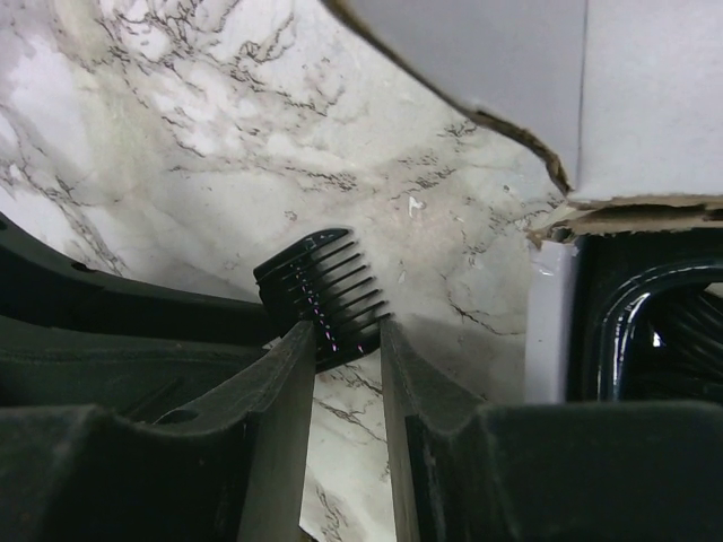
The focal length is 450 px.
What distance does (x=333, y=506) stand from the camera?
0.204 meters

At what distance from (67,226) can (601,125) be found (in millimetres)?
278

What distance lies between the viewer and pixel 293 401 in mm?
99

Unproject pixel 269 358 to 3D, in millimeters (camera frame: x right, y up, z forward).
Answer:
(-23, -21, 108)

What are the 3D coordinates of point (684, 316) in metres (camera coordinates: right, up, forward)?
(0.078, -0.011, 0.106)

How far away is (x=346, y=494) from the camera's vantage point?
0.649 feet

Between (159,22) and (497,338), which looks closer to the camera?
(497,338)

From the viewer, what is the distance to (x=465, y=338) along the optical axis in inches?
5.90

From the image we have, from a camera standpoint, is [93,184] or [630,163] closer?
[630,163]

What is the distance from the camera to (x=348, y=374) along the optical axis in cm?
18.0

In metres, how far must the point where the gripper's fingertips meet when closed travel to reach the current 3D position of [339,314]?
0.017

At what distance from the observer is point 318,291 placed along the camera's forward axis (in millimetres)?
167

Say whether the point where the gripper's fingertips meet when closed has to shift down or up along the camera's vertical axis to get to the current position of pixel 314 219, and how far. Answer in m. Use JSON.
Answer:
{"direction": "up", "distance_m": 0.040}

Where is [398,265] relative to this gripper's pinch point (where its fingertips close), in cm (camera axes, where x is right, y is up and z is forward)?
(1.8, 2.2, 0.7)

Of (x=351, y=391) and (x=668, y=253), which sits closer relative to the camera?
(x=668, y=253)

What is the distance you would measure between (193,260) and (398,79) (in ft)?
0.419

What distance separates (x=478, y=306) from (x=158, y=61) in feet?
0.550

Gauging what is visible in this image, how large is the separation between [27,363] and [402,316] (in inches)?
4.48

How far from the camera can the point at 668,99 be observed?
0.349 ft

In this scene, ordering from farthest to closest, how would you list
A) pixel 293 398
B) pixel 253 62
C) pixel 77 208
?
pixel 77 208, pixel 253 62, pixel 293 398

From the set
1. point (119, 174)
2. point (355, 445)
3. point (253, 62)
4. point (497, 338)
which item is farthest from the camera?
point (119, 174)

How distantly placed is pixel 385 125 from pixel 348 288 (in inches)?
2.31

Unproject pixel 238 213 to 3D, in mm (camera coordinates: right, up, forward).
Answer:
(-53, 25, 187)

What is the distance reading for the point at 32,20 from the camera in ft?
0.740

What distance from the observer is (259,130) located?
0.171 m

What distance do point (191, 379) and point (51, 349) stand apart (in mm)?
40

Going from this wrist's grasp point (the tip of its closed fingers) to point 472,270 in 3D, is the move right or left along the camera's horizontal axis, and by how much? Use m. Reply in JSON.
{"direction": "right", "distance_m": 0.041}
